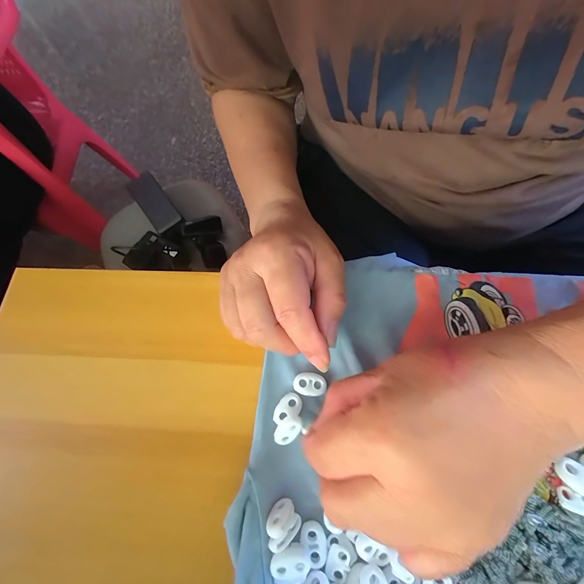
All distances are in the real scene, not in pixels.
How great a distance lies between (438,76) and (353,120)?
6.4 centimetres

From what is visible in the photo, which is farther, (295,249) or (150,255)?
(150,255)

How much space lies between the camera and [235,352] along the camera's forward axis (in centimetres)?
20.8

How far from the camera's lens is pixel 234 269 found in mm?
178

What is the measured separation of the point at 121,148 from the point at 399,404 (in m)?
1.239

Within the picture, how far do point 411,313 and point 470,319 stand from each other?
4.0 cm

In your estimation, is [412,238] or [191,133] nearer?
[412,238]

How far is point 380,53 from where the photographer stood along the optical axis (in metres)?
0.183

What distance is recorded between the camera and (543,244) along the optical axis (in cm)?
32.8

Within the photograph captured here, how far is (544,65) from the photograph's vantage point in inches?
6.19

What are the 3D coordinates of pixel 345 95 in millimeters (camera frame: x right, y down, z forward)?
(40, -146, 209)

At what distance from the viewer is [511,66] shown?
16.4cm

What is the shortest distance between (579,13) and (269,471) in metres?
0.296

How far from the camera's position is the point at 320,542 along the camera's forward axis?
0.165m

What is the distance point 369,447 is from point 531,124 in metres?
0.219

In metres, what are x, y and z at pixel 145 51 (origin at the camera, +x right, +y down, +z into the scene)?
(-0.614, -1.004, 1.179)

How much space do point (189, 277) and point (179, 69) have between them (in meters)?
1.327

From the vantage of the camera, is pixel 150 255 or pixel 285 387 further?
pixel 150 255

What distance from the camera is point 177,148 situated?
993mm

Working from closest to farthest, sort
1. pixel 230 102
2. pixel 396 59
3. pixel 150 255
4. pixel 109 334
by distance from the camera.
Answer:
pixel 396 59 < pixel 109 334 < pixel 230 102 < pixel 150 255

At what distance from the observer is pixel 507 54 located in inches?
6.37

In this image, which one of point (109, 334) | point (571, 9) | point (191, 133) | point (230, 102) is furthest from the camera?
point (191, 133)

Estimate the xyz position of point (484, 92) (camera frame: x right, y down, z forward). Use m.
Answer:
(0.121, -0.126, 0.178)
